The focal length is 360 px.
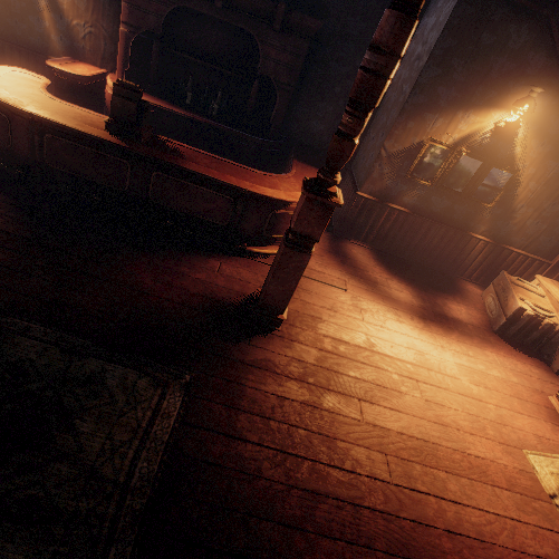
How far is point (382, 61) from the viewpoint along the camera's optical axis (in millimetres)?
2494

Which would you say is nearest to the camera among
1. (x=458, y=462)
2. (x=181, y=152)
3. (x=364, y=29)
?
(x=458, y=462)

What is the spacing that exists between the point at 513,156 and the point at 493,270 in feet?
6.75

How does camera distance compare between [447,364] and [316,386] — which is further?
[447,364]

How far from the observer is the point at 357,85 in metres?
2.64

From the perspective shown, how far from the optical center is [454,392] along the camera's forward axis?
429cm

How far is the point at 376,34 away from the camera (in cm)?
247

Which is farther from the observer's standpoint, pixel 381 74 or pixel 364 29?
pixel 364 29

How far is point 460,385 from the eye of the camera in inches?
174

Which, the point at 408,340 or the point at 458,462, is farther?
the point at 408,340

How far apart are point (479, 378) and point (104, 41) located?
25.8 ft

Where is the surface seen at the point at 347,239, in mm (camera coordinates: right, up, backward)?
(1205, 734, -6423)

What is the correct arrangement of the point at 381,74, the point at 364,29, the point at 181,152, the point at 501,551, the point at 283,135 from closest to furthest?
the point at 381,74
the point at 501,551
the point at 181,152
the point at 364,29
the point at 283,135

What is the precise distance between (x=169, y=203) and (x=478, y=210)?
16.1 ft

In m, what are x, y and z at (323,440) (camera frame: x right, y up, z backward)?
(0.37, -1.38, -3.21)

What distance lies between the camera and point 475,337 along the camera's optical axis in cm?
536

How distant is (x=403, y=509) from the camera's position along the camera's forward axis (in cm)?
300

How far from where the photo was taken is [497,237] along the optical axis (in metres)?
6.25

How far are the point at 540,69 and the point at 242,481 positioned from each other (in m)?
6.04

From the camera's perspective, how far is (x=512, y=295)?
5.58 metres

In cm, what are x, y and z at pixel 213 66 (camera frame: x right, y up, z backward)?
(-109, 353, -565)

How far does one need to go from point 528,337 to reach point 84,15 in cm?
883

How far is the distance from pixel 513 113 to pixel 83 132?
5.75m
